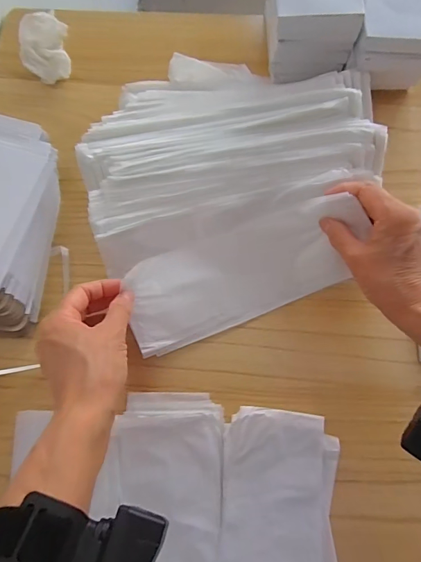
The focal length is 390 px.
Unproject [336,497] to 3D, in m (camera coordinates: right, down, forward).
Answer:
(0.109, 0.185, 0.349)

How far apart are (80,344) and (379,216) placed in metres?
0.249

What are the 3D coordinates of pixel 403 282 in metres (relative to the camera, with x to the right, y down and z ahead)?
(0.144, 0.000, 0.285)

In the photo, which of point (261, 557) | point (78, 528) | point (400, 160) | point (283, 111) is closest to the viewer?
point (78, 528)

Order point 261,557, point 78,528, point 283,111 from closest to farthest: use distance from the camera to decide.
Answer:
1. point 78,528
2. point 261,557
3. point 283,111

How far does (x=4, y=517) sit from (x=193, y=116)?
1.155ft

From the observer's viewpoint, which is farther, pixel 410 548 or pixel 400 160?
pixel 400 160

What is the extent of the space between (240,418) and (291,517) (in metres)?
0.090

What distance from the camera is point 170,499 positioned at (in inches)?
13.78

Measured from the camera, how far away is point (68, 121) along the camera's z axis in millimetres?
452

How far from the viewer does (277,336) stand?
393mm

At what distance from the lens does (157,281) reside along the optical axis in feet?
1.205

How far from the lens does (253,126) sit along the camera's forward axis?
0.366m

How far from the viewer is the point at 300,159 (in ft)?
1.181

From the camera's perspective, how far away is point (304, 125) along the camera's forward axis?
35.9 centimetres

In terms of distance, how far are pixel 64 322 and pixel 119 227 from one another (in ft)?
0.339

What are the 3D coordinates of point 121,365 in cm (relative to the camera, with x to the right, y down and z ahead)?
(-6.5, 6.1, 29.3)

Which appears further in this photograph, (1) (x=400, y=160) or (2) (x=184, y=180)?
(1) (x=400, y=160)

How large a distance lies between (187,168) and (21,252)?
0.576ft

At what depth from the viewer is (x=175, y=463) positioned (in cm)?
35.1

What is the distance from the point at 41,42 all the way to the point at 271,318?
416 millimetres

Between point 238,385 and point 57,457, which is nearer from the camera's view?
point 57,457

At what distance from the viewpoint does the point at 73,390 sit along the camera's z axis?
0.271 m
